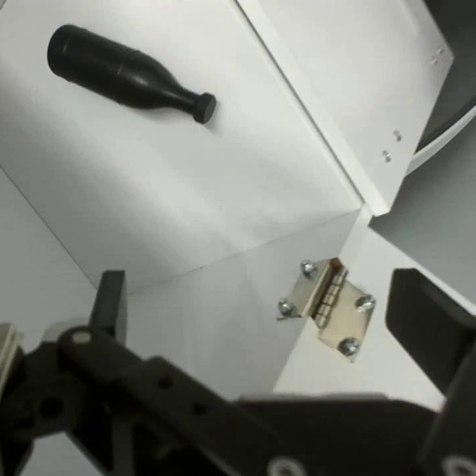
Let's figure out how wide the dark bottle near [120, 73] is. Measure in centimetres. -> 3.5 centimetres
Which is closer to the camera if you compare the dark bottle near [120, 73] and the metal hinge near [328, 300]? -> the metal hinge
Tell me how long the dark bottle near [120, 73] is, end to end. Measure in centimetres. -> 11.3 centimetres
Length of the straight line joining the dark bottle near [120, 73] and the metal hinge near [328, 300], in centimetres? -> 17.9 centimetres
